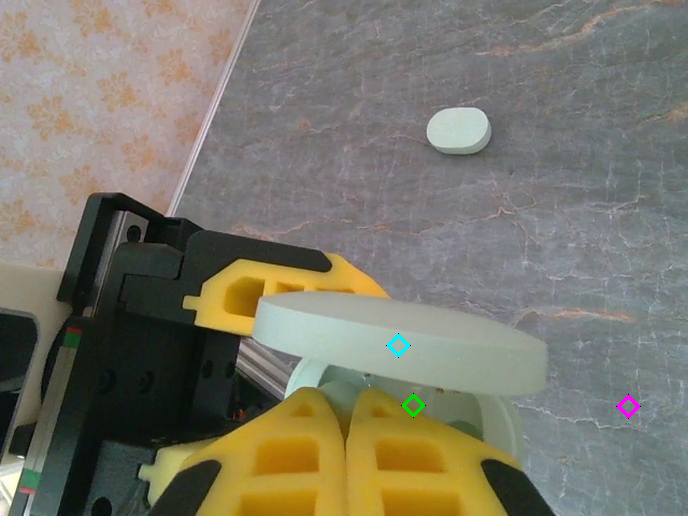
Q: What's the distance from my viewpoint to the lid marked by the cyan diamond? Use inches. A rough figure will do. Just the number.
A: 3
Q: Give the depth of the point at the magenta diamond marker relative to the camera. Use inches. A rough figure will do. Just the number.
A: 12
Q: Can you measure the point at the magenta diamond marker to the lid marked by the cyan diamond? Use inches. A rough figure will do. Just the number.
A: 13
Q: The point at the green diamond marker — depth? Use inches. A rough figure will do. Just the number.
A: 4
